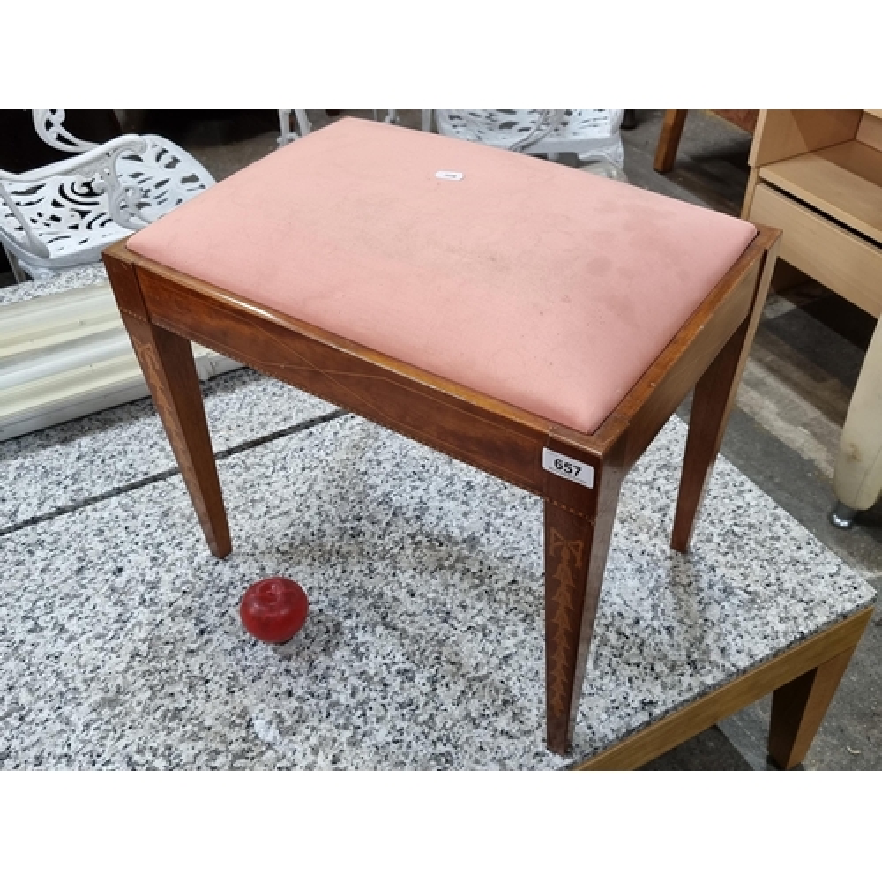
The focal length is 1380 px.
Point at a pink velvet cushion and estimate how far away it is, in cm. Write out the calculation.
Location: (457, 258)
Opposite edges: (140, 231), (701, 300)
Apparent size = sqrt((701 - 140)^2 + (300 - 231)^2) = 565 px
Real size: about 47.6 cm
Distance from the camera = focal length * real size / apparent size = 1380 * 47.6 / 565 = 116.3 cm
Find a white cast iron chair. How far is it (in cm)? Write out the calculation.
Location: (538, 131)
Opposite edges: (422, 120), (620, 138)
Apparent size = sqrt((620 - 422)^2 + (138 - 120)^2) = 199 px
Real size: about 34.4 cm
Distance from the camera = focal length * real size / apparent size = 1380 * 34.4 / 199 = 238.6 cm
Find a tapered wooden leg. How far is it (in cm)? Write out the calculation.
Location: (717, 410)
Opposite edges: (671, 544), (777, 240)
Apparent size = sqrt((777 - 671)^2 + (544 - 240)^2) = 322 px
Real size: about 31.6 cm
Distance from the camera = focal length * real size / apparent size = 1380 * 31.6 / 322 = 135.4 cm
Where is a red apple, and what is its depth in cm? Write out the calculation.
Location: (274, 609)
Opposite edges: (244, 625), (306, 593)
Apparent size = sqrt((306 - 244)^2 + (625 - 593)^2) = 70 px
Real size: about 7.0 cm
Distance from the camera = focal length * real size / apparent size = 1380 * 7.0 / 70 = 138.0 cm
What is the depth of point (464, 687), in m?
1.364
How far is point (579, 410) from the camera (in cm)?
105.2
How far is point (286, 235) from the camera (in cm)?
119.1
